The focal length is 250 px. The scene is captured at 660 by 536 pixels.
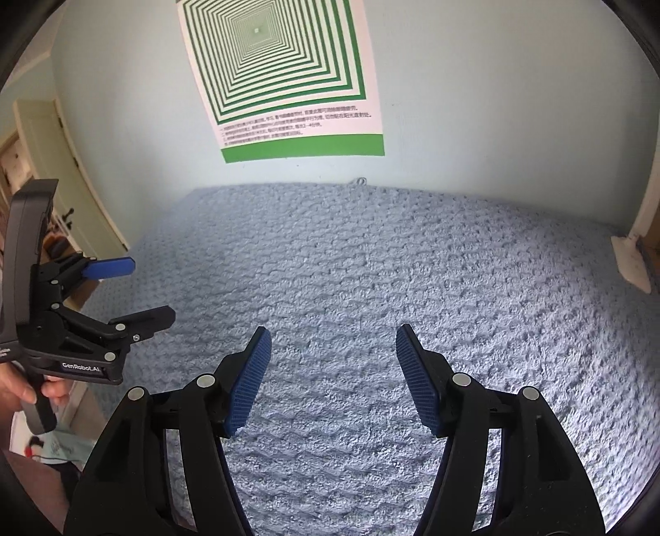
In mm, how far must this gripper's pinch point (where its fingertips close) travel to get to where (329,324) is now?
192

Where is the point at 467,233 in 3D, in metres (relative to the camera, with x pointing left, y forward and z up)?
(-0.228, 0.387, 0.061)

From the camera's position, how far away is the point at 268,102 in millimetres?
500

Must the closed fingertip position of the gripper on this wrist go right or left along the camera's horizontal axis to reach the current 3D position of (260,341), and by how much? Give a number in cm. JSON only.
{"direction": "left", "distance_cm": 3.3}

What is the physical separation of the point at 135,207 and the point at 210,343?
4.847 ft

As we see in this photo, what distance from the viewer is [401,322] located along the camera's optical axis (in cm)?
30.0

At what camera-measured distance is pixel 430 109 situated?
1.283ft

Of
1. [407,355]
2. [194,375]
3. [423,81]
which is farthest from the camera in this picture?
[423,81]

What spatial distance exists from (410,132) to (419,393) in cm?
49.7

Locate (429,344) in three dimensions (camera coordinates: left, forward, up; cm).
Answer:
(-11.1, 27.1, -8.7)

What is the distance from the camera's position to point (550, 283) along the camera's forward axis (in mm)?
278

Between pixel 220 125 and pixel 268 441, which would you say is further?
pixel 220 125

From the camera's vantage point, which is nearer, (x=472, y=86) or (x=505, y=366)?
(x=505, y=366)

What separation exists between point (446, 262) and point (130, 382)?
1.785 feet

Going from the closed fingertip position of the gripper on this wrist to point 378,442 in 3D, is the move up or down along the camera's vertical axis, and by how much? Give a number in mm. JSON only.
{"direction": "down", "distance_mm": 135}

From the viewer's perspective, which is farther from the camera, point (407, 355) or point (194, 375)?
point (194, 375)

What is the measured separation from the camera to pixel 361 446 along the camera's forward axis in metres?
0.205

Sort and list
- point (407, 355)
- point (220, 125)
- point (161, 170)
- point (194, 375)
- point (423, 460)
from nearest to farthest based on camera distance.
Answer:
1. point (407, 355)
2. point (423, 460)
3. point (194, 375)
4. point (220, 125)
5. point (161, 170)

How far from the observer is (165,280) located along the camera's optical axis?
0.450 meters

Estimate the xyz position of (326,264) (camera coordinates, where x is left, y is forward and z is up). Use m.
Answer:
(0.011, 0.396, 0.008)

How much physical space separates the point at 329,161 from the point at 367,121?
0.467ft

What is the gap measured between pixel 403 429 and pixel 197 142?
0.898 m

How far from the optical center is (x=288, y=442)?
0.218m

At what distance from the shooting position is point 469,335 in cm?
26.5

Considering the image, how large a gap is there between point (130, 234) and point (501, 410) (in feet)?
7.736

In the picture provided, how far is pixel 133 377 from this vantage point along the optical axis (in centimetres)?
29.2

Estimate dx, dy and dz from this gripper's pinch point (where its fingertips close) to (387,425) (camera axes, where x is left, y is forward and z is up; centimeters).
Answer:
(-5.3, 8.8, -12.1)
